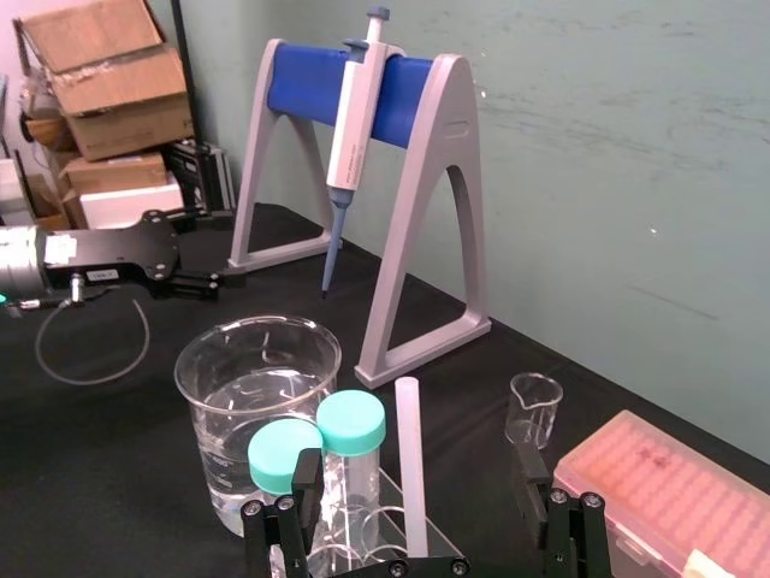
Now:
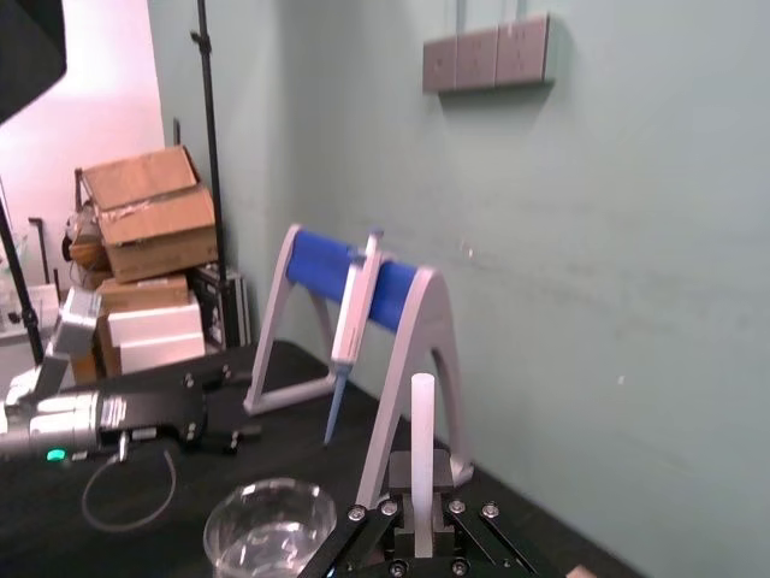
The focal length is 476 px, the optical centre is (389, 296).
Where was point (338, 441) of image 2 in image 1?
[337, 296]
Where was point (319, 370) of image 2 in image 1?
[312, 231]
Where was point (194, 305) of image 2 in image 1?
[173, 185]
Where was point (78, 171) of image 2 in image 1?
[17, 23]
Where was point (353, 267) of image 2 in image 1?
[350, 62]
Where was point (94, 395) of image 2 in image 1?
[31, 228]
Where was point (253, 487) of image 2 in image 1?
[236, 324]
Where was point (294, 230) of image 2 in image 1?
[273, 44]
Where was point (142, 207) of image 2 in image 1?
[101, 70]
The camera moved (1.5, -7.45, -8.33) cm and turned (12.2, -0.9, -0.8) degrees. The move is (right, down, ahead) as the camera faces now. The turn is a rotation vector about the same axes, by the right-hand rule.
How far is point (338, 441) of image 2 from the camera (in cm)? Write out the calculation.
Match in image 1: (337, 296)
Lens distortion: small
With the camera's turn undone = (337, 296) rotated by (-12.2, 0.9, 0.8) degrees = (343, 398)
Disparity in y = 398 - 441 = -43 px
Pixels from centre = 398 - 296 = 102 px
Depth = (focal length * move down - pixels from centre * move ahead) / disparity = (476 * (-7.45) - 102 * (-8.33)) / (-43) = (-3546.2 - (-849.66)) / (-43) = -2696.54 / (-43) = 62.7 cm
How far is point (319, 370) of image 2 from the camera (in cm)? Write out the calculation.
Match in image 1: (312, 231)
Lens distortion: small
With the camera's turn undone = (312, 231) rotated by (-12.2, 0.9, 0.8) degrees = (320, 332)
Disparity in y = 332 - 370 = -38 px
Pixels from centre = 332 - 296 = 36 px
Depth = (focal length * move down - pixels from centre * move ahead) / disparity = (476 * (-7.45) - 36 * (-8.33)) / (-38) = (-3546.2 - (-299.88)) / (-38) = -3246.32 / (-38) = 85.4 cm
